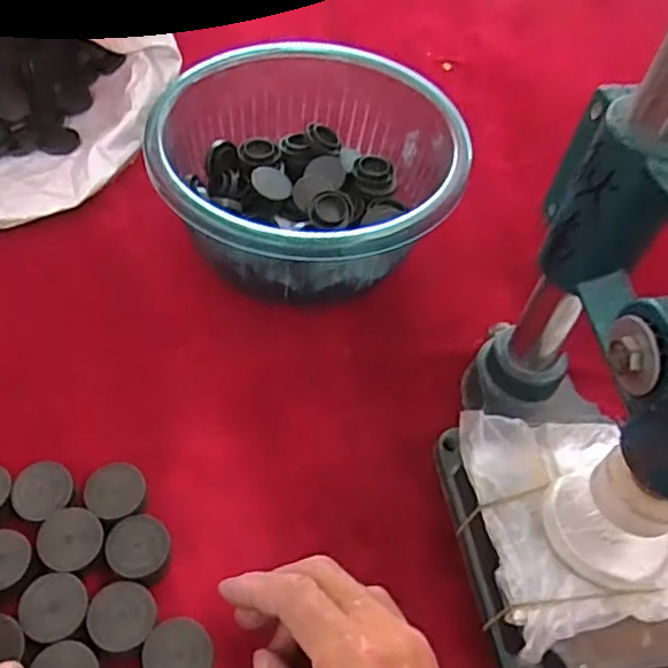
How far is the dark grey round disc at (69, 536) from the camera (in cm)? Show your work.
Endpoints: (36, 538), (104, 538)
Actual size ≈ 3.6 cm
Size in pixels = 104 - 36 = 68 px
Focal length ≈ 680 px
Depth = focal length · actual size / size in pixels = 680 · 3.6 / 68 = 36.0 cm
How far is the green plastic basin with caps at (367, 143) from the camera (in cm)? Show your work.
Endpoints: (142, 157), (473, 157)
Actual size ≈ 23.5 cm
Size in pixels = 473 - 142 = 331 px
Depth = focal length · actual size / size in pixels = 680 · 23.5 / 331 = 48.3 cm
